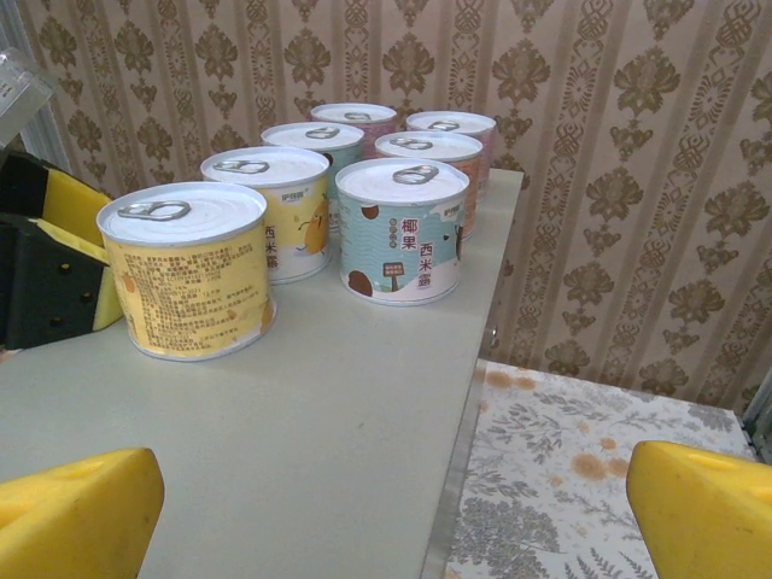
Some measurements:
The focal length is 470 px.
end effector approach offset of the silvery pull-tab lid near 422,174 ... 0.209 m
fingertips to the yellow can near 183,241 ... 0.084 m left, 0.008 m up, 0.113 m forward
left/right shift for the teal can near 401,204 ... 0.006 m right
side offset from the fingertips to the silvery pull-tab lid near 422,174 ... 0.020 m right
